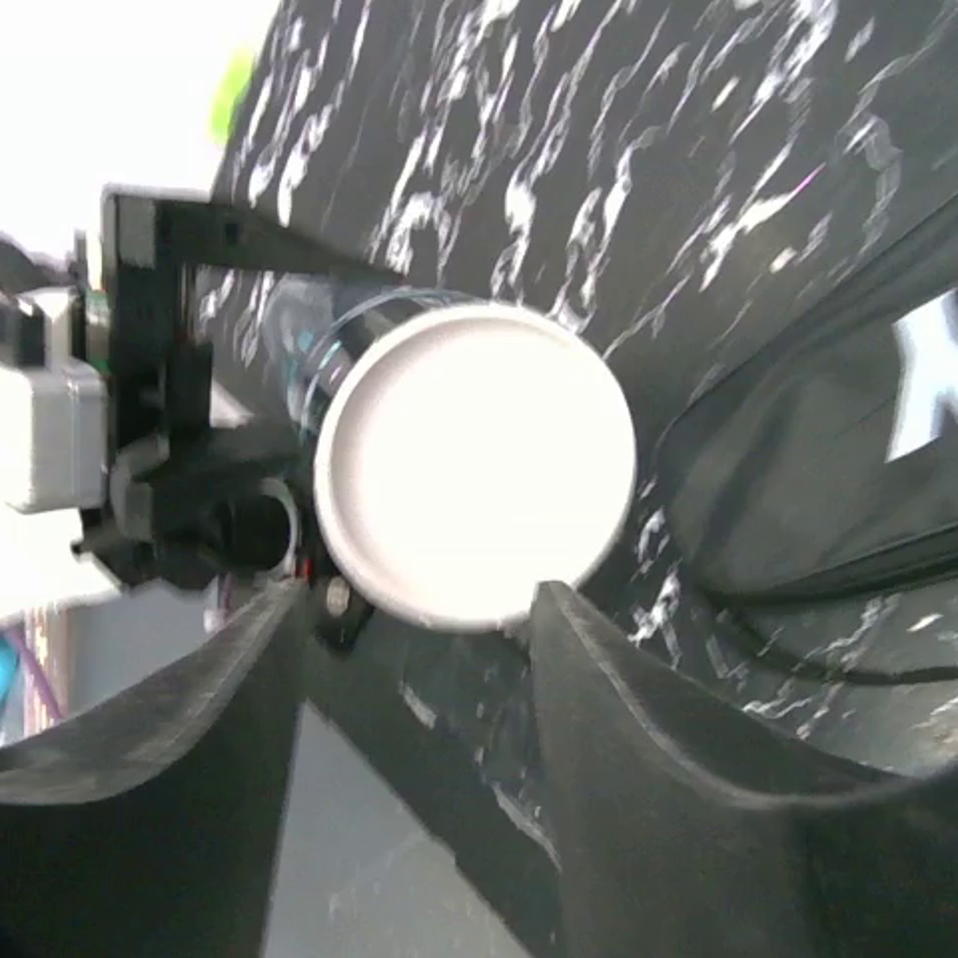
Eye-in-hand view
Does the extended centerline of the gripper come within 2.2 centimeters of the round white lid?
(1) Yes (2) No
1
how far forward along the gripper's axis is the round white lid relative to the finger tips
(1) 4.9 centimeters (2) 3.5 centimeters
2
